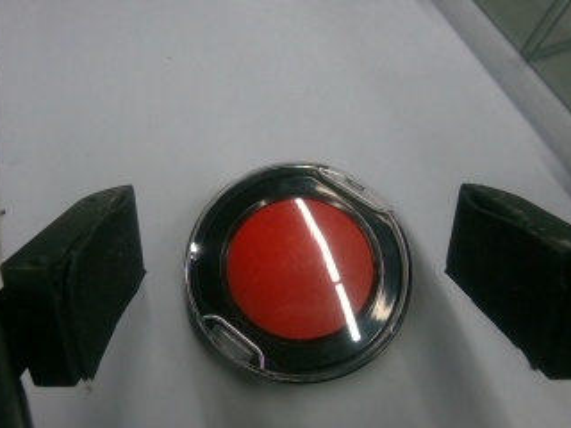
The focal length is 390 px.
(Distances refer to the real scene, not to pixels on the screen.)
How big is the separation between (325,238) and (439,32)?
0.100 metres

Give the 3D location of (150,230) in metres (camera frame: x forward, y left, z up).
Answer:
(0.118, 0.042, -0.005)

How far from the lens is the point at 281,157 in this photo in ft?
0.422

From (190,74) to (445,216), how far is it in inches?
4.06

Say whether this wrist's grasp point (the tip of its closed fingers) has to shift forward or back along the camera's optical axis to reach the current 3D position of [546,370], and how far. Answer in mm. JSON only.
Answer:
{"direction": "back", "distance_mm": 43}

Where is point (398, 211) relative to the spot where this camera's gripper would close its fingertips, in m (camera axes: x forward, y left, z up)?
(0.008, -0.031, 0.007)

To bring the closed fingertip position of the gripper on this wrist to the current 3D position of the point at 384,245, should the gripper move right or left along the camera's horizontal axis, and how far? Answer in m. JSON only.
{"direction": "right", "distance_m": 0.024}

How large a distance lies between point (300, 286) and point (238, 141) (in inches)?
2.16

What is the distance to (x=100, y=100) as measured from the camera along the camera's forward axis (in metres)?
0.140

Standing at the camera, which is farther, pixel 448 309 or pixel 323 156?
pixel 323 156

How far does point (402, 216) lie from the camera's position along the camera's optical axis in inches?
4.71

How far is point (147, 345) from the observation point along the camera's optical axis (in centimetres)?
10.3

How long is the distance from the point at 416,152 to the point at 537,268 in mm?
67

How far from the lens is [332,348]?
10.0 cm

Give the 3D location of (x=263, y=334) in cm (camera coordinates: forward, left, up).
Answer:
(10.2, 0.6, -3.2)

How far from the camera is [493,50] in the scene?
0.148 meters

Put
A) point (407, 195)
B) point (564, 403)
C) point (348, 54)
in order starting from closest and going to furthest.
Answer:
point (564, 403) → point (407, 195) → point (348, 54)

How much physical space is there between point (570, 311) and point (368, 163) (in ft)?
0.241

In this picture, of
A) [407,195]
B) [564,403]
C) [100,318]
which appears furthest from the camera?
[407,195]

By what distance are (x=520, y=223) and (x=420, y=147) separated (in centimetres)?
6.2

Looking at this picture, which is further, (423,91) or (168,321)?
(423,91)

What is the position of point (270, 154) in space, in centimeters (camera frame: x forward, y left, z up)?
(12.9, 0.5, 2.0)

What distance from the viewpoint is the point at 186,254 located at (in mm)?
111

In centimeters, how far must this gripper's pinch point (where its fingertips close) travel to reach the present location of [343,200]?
1.8

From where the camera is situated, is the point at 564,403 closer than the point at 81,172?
Yes

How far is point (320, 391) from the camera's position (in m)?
0.099

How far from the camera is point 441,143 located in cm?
13.1
